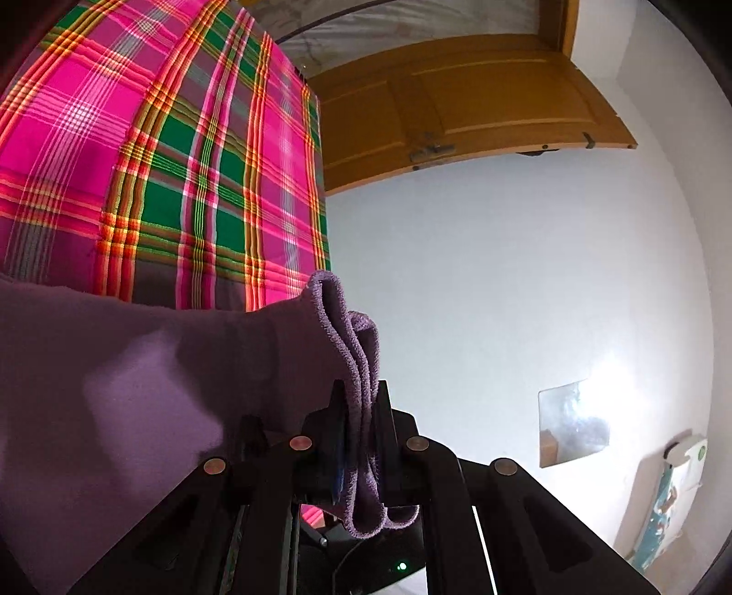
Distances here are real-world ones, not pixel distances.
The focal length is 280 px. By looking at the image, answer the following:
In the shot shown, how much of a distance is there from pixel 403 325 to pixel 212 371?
1135 millimetres

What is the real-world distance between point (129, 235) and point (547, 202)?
1.435m

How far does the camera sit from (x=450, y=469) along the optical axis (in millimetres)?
66

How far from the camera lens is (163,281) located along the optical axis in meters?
0.161

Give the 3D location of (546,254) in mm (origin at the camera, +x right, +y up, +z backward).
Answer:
(814, 270, -1049)

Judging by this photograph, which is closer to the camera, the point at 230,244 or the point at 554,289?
the point at 230,244

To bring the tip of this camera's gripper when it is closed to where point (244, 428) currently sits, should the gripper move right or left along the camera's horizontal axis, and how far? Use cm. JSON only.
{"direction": "left", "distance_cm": 8.6}

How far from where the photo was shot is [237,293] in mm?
235

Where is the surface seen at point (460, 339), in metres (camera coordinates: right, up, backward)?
(0.421, -0.107, -1.185)

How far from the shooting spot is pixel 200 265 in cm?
19.6

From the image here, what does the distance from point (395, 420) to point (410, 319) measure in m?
1.182

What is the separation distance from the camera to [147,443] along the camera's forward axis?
11.8cm

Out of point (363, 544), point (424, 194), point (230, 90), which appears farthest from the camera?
point (424, 194)

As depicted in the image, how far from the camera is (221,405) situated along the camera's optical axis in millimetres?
175

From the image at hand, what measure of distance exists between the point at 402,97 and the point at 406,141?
12.84 inches

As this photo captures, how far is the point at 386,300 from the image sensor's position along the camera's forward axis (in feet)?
4.261

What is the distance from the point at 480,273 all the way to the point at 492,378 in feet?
1.529

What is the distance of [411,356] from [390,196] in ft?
2.564

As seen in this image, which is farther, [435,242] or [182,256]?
[435,242]

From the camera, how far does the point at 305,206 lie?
387mm

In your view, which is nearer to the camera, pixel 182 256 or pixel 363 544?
pixel 363 544

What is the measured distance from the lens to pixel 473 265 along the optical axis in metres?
1.166

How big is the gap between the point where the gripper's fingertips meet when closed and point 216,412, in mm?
116

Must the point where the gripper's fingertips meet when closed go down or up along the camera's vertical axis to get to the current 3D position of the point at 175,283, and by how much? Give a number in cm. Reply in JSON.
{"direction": "up", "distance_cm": 5.8}

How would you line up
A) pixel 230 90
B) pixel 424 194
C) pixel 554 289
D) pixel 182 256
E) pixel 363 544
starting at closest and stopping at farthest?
pixel 363 544, pixel 182 256, pixel 230 90, pixel 554 289, pixel 424 194

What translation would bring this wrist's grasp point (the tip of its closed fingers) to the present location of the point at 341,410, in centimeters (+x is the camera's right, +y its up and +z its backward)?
(-0.8, 0.0, 3.1)

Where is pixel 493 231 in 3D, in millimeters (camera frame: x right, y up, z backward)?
(579, 373, -1131)
